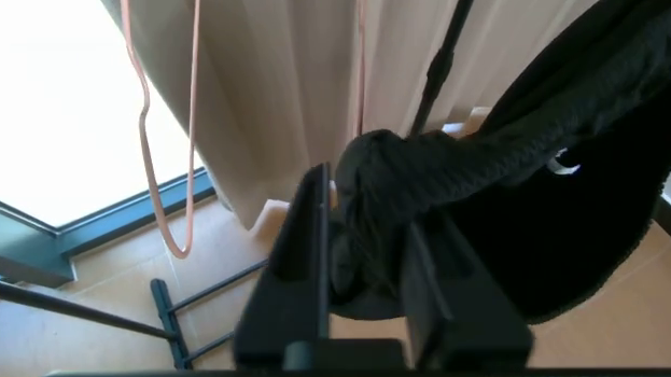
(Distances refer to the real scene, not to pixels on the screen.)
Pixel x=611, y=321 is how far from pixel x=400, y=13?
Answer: 122.2 cm
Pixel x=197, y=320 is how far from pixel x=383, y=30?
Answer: 104.9 cm
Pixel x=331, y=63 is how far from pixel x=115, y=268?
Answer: 102.6 cm
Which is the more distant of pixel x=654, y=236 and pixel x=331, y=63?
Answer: Pixel x=654, y=236
